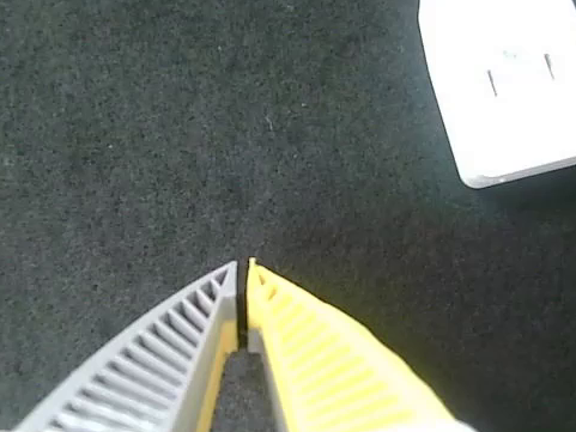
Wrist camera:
depth of the spot at 283,308
a: 114 mm b: 60 mm
a
How far is the spot at 48,43 from where the picture was taken?
a: 90 mm b: 154 mm c: 52 mm
b
i need the depth for the spot at 259,379
a: 71 mm b: 19 mm c: 137 mm d: 36 mm
c
What depth would a depth sensor at the camera report for the spot at 271,56?
a: 339 mm b: 221 mm c: 144 mm d: 520 mm
c
